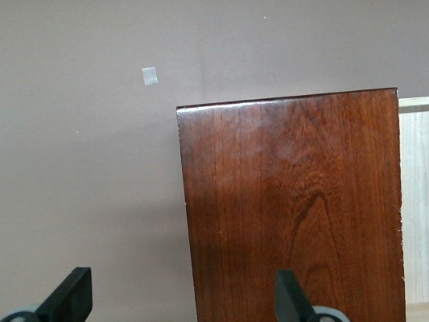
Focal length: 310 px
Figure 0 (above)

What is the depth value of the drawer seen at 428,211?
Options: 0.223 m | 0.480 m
0.480 m
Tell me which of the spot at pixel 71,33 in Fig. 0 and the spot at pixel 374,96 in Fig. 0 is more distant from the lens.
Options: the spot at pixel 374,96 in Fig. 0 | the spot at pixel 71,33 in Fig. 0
the spot at pixel 71,33 in Fig. 0
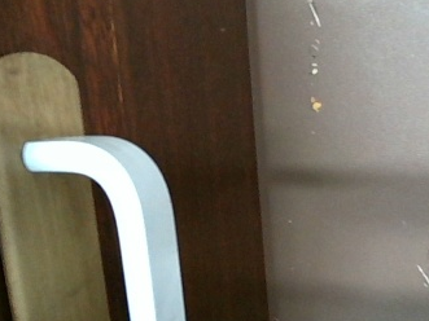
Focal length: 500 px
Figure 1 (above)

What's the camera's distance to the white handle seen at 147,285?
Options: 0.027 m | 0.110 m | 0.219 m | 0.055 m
0.110 m
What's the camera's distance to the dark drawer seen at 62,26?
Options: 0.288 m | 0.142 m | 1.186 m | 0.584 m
0.142 m
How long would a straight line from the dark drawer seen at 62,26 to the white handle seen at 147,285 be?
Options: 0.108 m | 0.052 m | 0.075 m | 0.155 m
0.075 m
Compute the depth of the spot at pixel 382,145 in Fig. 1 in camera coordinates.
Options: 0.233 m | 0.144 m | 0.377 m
0.233 m
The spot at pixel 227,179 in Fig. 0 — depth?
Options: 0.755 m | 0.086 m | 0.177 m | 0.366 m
0.366 m
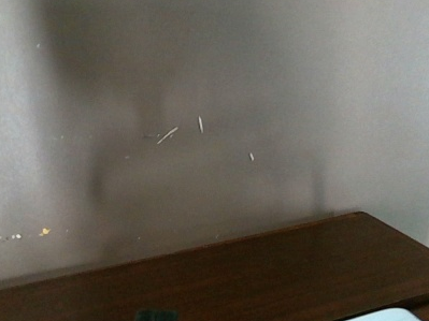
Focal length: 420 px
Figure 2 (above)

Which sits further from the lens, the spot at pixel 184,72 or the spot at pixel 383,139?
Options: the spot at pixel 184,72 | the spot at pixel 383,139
the spot at pixel 383,139
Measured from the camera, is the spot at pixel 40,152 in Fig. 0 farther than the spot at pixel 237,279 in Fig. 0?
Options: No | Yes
Yes
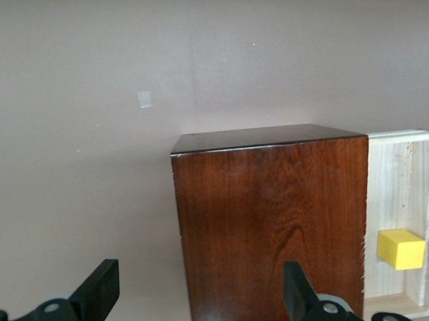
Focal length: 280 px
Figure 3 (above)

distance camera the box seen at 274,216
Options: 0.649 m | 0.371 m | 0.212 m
0.371 m
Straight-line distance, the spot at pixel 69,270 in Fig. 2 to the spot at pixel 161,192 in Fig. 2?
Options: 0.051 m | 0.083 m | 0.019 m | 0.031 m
0.083 m
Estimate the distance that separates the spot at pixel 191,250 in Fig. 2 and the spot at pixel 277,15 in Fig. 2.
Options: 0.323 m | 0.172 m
0.172 m
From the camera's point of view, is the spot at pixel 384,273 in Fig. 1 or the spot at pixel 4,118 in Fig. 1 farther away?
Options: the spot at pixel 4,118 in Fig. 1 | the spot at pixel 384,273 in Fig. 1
the spot at pixel 384,273 in Fig. 1
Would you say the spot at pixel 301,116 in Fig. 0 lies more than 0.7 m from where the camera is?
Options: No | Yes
No
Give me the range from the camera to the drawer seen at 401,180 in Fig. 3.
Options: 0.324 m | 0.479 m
0.479 m
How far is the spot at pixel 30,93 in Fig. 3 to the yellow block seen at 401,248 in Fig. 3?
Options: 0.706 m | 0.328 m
0.706 m
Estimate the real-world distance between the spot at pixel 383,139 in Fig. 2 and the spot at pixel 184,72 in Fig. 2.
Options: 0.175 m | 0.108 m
0.175 m
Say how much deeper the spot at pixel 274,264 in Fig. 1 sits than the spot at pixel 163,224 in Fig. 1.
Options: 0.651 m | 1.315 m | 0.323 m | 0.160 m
0.160 m
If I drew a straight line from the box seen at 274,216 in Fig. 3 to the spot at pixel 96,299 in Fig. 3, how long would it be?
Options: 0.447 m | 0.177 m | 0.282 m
0.282 m
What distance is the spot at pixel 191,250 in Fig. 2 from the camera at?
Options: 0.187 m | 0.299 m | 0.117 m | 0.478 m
0.299 m
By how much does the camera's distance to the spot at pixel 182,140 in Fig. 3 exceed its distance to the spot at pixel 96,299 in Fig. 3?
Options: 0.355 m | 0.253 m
0.355 m
